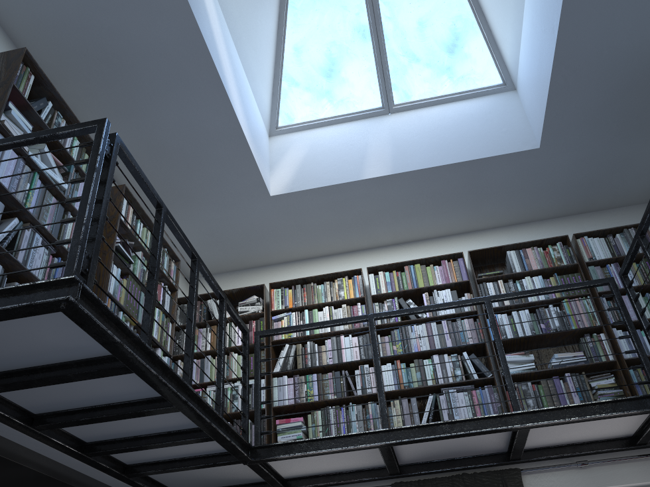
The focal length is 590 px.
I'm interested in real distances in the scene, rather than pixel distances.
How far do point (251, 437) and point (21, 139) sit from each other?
9.68ft

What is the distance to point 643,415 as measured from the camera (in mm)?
3927

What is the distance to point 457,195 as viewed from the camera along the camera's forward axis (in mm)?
5121

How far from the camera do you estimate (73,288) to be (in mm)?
2085

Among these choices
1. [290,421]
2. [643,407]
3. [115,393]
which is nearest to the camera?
[115,393]

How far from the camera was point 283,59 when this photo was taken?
16.5ft

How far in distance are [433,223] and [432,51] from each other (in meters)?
1.54

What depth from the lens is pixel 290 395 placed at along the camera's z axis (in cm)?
477

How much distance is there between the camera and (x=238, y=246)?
5510 mm

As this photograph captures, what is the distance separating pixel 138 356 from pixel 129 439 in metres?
1.31

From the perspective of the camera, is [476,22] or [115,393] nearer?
[115,393]

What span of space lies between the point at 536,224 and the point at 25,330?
4.51 meters

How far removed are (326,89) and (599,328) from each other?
2982 millimetres

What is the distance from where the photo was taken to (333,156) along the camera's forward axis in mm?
5053

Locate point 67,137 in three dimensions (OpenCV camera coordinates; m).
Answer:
(-1.15, -0.47, 2.60)

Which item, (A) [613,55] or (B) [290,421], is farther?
(B) [290,421]

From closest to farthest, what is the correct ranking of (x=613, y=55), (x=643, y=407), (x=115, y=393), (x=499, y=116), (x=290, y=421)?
(x=115, y=393) < (x=643, y=407) < (x=613, y=55) < (x=290, y=421) < (x=499, y=116)

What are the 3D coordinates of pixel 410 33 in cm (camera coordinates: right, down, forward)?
(72, -178, 491)

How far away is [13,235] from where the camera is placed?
9.40ft

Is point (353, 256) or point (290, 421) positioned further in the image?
point (353, 256)

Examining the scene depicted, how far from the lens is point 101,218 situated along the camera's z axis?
2382 mm

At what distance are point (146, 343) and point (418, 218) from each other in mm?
3267

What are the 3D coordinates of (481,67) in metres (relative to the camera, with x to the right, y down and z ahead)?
(1.35, -1.53, 5.04)
